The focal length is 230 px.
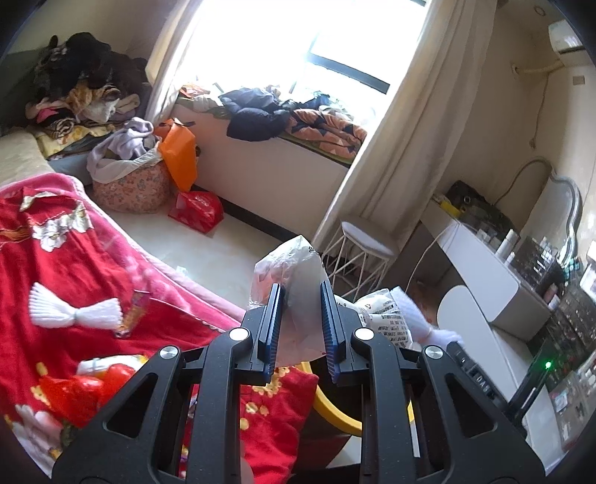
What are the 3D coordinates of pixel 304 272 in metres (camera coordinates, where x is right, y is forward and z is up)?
(0.004, 0.121, -0.019)

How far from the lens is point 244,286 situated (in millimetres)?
1124

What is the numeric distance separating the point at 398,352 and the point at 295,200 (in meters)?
1.427

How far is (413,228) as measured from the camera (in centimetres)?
126.1

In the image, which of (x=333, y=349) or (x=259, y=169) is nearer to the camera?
(x=333, y=349)

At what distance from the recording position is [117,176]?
0.963 meters

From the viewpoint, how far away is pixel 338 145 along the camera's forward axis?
4.153 feet

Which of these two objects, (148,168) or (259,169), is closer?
(148,168)

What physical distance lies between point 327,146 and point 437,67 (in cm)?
85.6

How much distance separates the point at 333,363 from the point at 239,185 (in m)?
1.553

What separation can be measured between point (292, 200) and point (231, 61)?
1.594 m

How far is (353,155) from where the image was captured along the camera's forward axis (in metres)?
1.263

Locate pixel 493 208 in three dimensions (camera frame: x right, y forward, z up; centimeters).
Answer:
(110.8, 94.2, 16.3)

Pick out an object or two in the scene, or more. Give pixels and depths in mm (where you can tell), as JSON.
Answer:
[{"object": "floral laundry sack", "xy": [130, 185], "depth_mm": 1041}, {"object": "red plastic bag", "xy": [82, 390]}, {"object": "small colourful wrapper", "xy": [136, 311], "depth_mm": 238}, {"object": "window seat", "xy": [260, 164]}, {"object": "red floral blanket", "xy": [75, 253]}, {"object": "orange bag", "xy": [178, 148], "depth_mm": 1180}]

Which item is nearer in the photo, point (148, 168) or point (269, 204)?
point (148, 168)

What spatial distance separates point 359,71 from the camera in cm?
159.4

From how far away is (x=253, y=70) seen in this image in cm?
173.4

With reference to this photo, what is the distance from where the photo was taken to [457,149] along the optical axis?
1.057m
